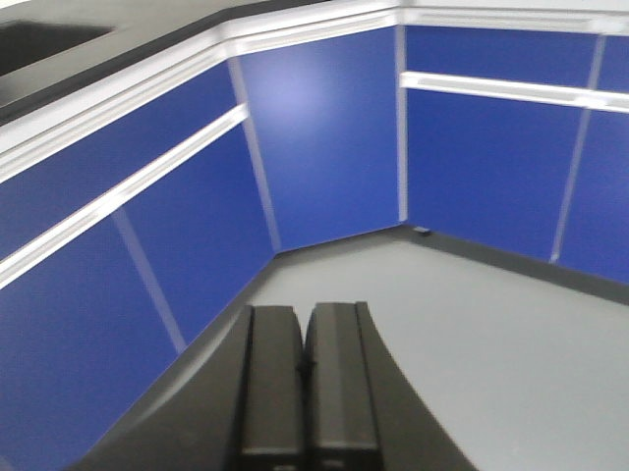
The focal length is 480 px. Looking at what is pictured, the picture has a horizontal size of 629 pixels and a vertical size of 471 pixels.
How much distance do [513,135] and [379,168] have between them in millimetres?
330

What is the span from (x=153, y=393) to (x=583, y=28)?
1178 mm

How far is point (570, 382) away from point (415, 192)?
0.564 m

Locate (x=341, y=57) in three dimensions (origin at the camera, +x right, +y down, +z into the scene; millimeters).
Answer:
(77, -345, 1068)

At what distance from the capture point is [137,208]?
0.917 meters

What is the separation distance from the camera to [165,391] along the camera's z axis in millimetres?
1156

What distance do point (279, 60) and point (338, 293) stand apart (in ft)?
2.080

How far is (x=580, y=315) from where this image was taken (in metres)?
1.161

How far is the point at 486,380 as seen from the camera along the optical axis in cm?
106.4

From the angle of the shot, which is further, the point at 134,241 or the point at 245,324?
the point at 134,241

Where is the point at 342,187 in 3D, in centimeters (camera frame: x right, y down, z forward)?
(9.5, -6.9, 127.5)

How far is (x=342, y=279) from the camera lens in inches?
53.71

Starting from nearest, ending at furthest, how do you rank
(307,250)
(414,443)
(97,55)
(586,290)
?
1. (414,443)
2. (97,55)
3. (586,290)
4. (307,250)

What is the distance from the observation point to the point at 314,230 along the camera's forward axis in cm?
133.7

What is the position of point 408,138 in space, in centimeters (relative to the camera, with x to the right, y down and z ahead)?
(25.6, -19.0, 122.0)

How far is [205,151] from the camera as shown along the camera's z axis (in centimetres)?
103.1

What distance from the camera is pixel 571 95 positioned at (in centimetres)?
95.4

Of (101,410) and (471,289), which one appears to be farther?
(471,289)

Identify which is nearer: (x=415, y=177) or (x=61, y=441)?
(x=61, y=441)

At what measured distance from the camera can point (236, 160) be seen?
3.672ft

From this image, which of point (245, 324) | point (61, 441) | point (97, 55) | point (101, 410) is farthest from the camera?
point (101, 410)

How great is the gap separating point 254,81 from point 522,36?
1.788 feet

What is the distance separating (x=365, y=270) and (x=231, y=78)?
0.651 m
